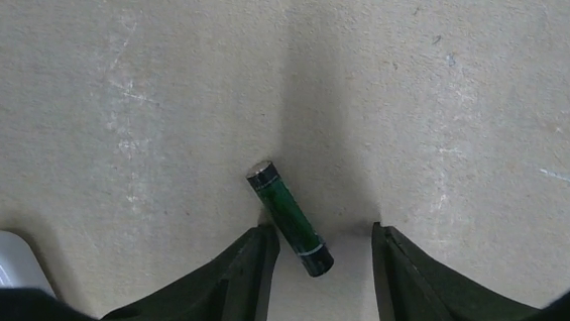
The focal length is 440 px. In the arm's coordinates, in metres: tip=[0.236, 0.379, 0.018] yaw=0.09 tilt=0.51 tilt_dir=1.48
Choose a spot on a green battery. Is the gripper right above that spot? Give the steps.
Green battery: at (307, 243)
Spot straight below the gripper: (321, 211)
Offset right in the picture ≈ -0.006 m
Offset up in the picture ≈ -0.008 m
Picture right, in the arm's axes = (cos(yaw), sin(yaw)) = (cos(0.09), sin(0.09)) = (0.996, 0.090)
Picture up, in the arm's axes = (-sin(yaw), cos(yaw)) = (-0.090, 0.996)
Move = offset right * picture right + offset up * picture up = -0.006 * (0.996, 0.090) + (-0.008) * (-0.090, 0.996) = (-0.005, -0.009) m
Goal = tip + move = (0.236, 0.379) + (-0.005, -0.009) = (0.231, 0.370) m
Length of the move = sqrt((-0.005)^2 + (-0.009)^2) = 0.010 m
Lined up (within 0.02 m)? 0.010 < 0.02, so yes
